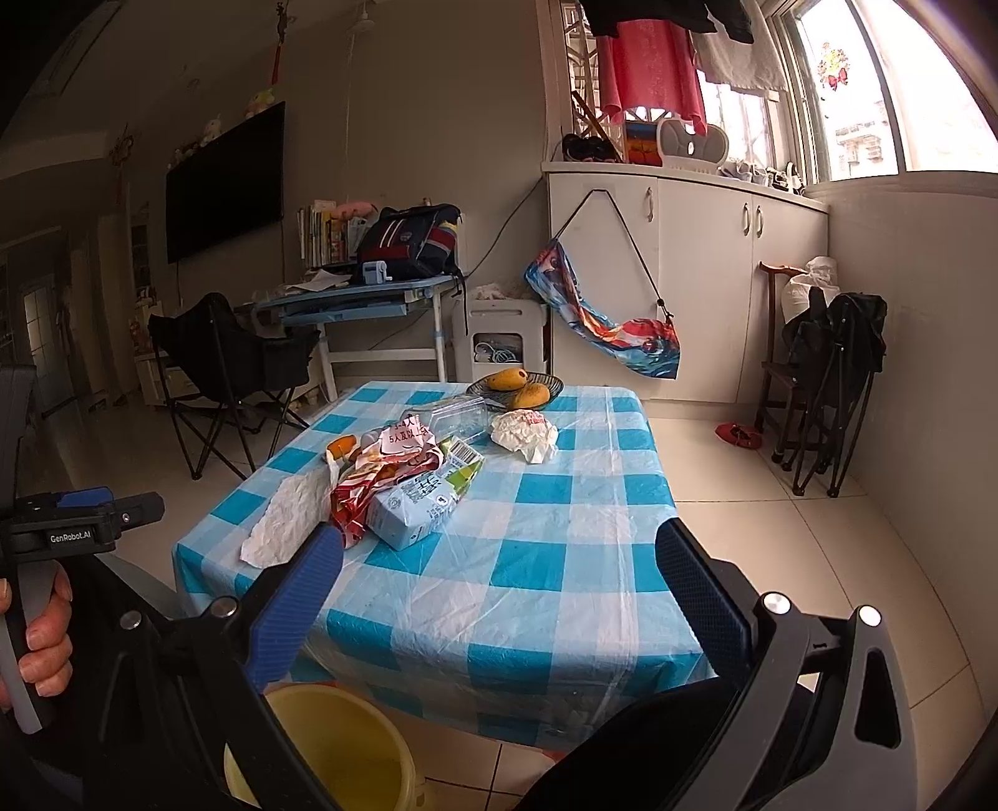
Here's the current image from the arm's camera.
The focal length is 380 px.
(1) depth check: moving the blue-checked cloth located at <531, 617> to the red snack wrapper located at <403, 451>, does it go closer to the camera or farther from it?
Solution: farther
(2) Is the width of the white wrapper located at <524, 432> shorter than 5 cm?
Solution: no
(3) hey, in this photo is the white wrapper located at <524, 432> on the left or right side of the yellow bucket located at <306, 710>?
Solution: right
(4) hey, quick one: if someone slid the white wrapper located at <524, 432> over to the blue-checked cloth located at <531, 617>, would it be getting closer to the camera or farther from it?
Solution: closer
(5) To bring the blue-checked cloth located at <531, 617> over to the red snack wrapper located at <403, 451>, does the robot need to move it down or up in the image?
Solution: up
